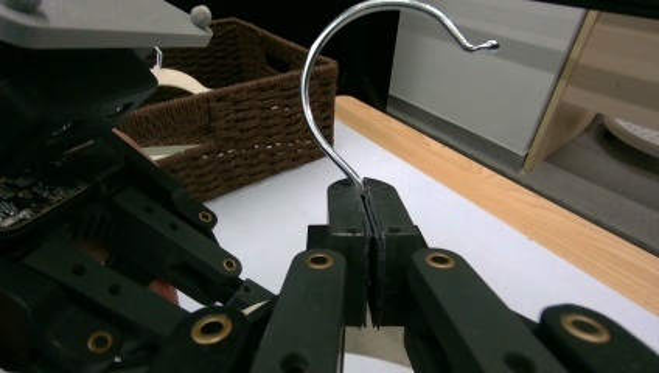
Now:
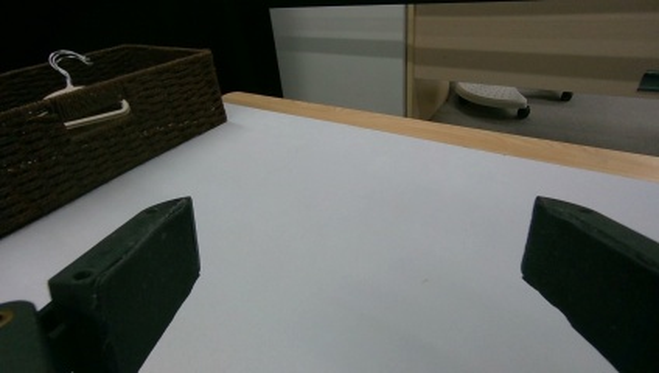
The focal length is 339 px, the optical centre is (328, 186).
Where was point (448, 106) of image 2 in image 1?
[586, 137]
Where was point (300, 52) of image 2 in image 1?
[430, 37]
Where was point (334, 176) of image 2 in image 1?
hidden
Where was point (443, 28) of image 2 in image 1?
[633, 47]
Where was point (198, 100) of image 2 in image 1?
[302, 126]
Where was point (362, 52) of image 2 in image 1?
[504, 53]
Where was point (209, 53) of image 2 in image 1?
[334, 67]
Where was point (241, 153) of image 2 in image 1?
hidden
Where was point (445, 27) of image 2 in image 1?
[636, 46]
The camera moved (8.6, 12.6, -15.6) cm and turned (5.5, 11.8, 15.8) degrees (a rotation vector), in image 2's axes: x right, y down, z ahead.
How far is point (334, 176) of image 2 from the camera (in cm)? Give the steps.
Match in image 1: hidden, so can't triangulate
Depth by eye ≈ 41.0 cm
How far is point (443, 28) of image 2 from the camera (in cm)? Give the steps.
Match in image 1: (633, 47)
Lens distortion: small
Without the rotation = (633, 47) rotated by (-5.5, -11.8, -15.8) degrees = (482, 43)
Parallax in x = 482 - 443 = 39 px
Pixels from centre = 482 - 328 = 154 px
Depth = (focal length × move right - pixels from centre × move ahead) / parallax = (339 × 8.6 - 154 × (-15.6)) / 39 = (2915.4 - (-2402.4)) / 39 = 5317.8 / 39 = 136.4 cm
